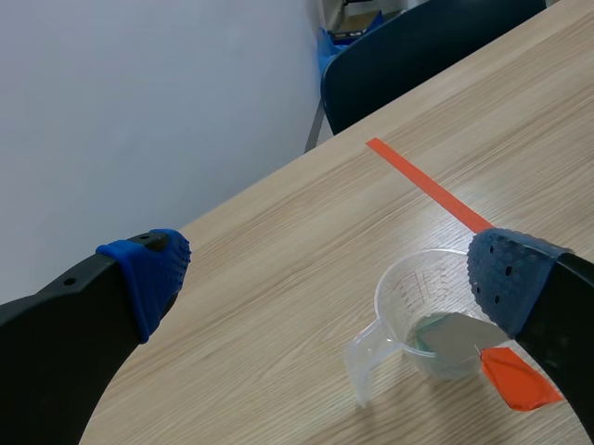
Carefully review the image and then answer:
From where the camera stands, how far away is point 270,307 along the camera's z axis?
0.45m

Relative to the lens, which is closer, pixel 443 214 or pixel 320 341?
pixel 320 341

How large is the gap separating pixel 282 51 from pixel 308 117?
328 millimetres

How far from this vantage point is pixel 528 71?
539mm

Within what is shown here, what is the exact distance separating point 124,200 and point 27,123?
0.23 m

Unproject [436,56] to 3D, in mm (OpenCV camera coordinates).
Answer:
(247, -315, 654)

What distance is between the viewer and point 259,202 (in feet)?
1.91

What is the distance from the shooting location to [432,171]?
48.5 cm

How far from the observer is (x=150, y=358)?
46.3 cm

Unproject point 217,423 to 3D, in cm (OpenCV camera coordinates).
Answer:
(-8.6, 20.1, 37.6)

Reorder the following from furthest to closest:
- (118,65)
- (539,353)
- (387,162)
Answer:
1. (118,65)
2. (387,162)
3. (539,353)

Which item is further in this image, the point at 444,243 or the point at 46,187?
the point at 46,187

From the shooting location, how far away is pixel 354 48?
2.086ft

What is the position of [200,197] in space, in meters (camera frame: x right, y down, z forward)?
(-0.278, -0.092, 1.023)

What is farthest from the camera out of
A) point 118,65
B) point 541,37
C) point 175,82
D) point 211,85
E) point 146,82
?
point 211,85

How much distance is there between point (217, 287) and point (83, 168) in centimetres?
43.3

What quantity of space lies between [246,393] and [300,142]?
1402 millimetres

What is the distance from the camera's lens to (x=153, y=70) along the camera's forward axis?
894 mm

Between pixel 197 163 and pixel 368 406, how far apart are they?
2.762 feet

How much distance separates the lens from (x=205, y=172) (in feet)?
3.43

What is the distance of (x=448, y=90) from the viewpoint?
22.97 inches

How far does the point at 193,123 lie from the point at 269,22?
2.447 ft

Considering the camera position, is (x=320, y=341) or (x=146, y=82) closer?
(x=320, y=341)
